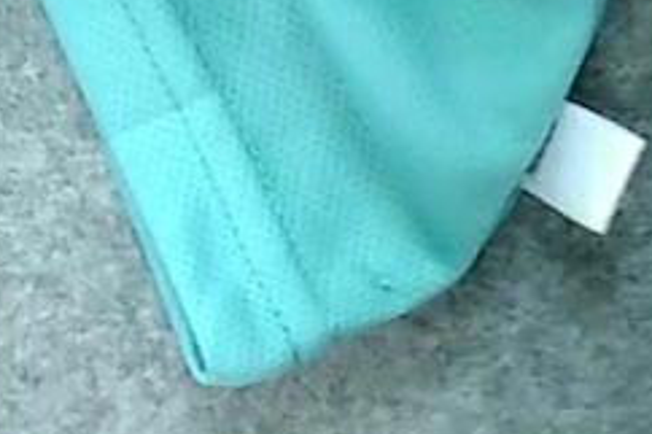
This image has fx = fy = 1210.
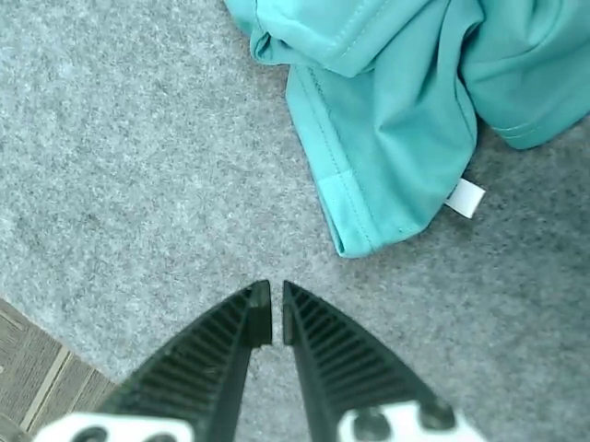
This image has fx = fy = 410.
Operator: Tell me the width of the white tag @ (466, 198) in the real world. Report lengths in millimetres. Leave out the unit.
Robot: 12
